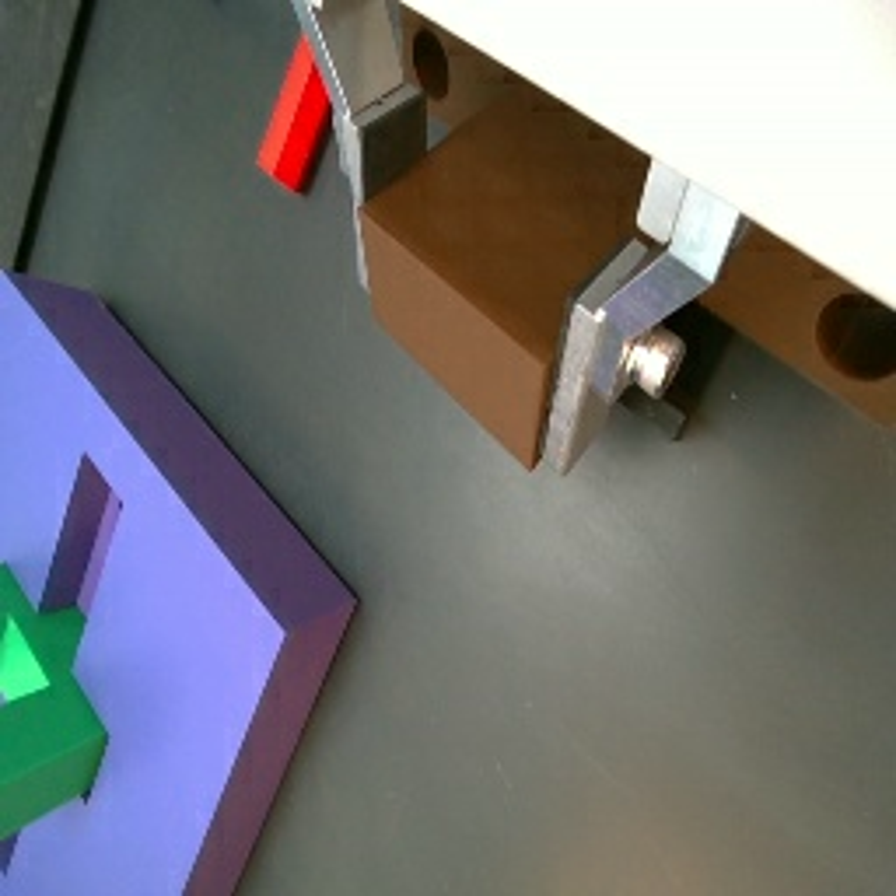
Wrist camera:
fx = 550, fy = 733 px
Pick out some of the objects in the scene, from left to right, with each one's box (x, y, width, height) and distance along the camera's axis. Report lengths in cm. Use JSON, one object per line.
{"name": "purple board", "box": [0, 273, 354, 623], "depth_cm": 22.3}
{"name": "green block", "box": [0, 567, 108, 273], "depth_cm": 23.9}
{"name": "red block", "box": [259, 38, 70, 154], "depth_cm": 25.2}

